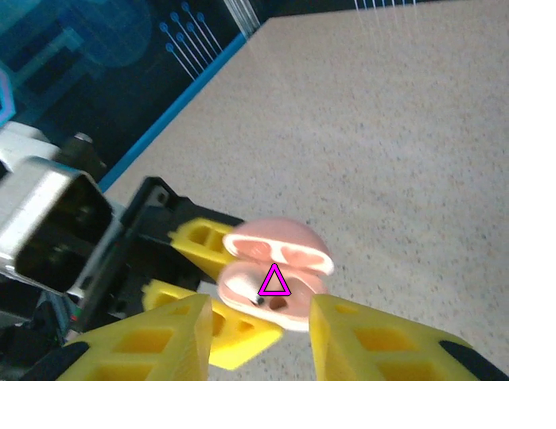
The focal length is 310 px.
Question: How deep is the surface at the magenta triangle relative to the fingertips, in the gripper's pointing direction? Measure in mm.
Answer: 35 millimetres

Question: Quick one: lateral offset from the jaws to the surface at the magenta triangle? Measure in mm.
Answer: 7 millimetres to the right

